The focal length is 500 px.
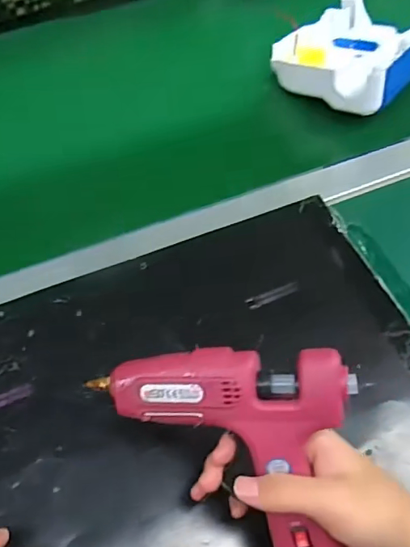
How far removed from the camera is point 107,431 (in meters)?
0.38

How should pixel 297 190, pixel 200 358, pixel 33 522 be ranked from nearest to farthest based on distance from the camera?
pixel 200 358
pixel 33 522
pixel 297 190

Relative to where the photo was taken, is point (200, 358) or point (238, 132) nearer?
point (200, 358)

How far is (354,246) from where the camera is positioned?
51.0cm

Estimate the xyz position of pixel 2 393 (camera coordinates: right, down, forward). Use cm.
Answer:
(-16.6, 9.9, 39.2)

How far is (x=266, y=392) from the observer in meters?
0.30

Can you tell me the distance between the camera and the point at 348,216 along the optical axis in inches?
20.85

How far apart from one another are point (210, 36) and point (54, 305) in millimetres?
367

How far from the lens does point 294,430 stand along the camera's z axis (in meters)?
0.29

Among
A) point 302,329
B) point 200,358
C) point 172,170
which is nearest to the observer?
point 200,358

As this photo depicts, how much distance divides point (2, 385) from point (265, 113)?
0.42 m

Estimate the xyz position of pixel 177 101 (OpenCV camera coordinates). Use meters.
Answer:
(-0.033, -0.189, 0.584)

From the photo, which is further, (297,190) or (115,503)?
(297,190)

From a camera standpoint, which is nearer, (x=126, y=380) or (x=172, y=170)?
(x=126, y=380)

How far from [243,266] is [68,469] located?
0.775 feet

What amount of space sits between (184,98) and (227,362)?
1.236ft

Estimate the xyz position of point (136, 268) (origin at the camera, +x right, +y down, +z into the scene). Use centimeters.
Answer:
(-6.4, -0.4, 46.1)

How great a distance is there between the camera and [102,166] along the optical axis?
567mm

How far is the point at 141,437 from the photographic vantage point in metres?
0.37

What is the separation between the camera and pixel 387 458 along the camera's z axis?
0.40 m

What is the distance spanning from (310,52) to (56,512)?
22.17 inches

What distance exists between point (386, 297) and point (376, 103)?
0.692 ft

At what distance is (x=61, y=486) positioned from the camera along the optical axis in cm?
35.7
